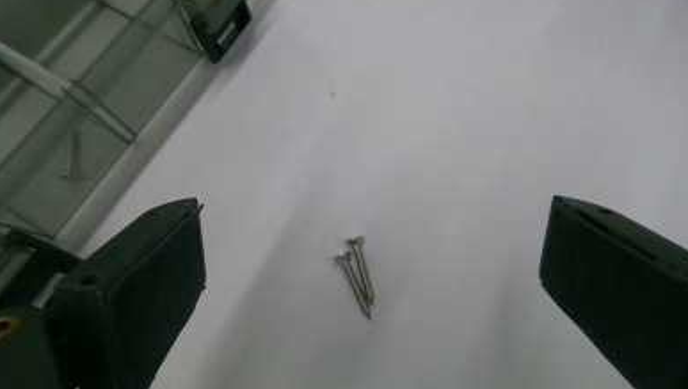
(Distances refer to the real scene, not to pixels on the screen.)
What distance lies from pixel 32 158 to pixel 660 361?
0.157 meters

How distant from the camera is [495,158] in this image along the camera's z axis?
0.509ft

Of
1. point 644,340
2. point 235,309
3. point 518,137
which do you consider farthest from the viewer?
point 518,137

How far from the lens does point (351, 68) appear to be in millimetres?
166

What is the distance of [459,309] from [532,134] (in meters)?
0.078

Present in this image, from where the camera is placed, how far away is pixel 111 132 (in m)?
0.136

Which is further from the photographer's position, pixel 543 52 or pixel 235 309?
pixel 543 52

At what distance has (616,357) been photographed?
0.248ft

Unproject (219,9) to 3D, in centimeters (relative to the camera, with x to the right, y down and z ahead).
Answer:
(-4.7, -7.0, 14.3)

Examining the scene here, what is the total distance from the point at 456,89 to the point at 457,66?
0.012 metres

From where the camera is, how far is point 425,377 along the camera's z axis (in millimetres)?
131

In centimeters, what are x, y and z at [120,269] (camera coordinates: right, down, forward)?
(-3.6, 1.2, 6.1)

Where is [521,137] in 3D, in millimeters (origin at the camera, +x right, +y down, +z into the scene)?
(72, -23, 158)

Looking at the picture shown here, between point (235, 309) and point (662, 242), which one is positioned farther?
point (235, 309)

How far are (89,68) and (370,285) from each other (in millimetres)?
116

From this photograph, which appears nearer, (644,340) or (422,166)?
(644,340)

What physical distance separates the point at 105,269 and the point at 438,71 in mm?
147

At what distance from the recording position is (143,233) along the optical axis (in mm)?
73

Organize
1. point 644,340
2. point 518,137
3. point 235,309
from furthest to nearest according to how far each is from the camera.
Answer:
1. point 518,137
2. point 235,309
3. point 644,340

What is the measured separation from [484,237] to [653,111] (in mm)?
93

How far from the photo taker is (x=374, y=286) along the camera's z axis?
13.9cm

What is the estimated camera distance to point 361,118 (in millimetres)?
159

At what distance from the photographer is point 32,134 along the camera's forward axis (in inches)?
4.24
